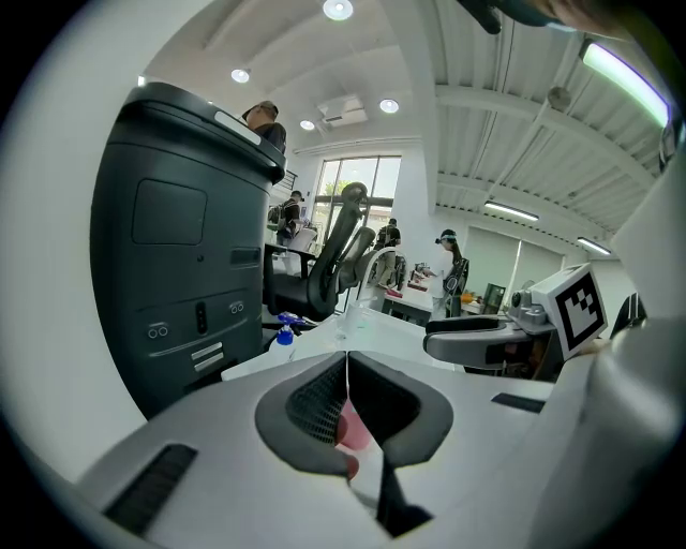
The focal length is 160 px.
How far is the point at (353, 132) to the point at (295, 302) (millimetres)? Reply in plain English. Close to 6064 mm.
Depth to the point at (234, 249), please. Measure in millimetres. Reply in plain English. 388 mm.
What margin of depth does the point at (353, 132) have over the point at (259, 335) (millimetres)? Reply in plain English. by 3799 mm
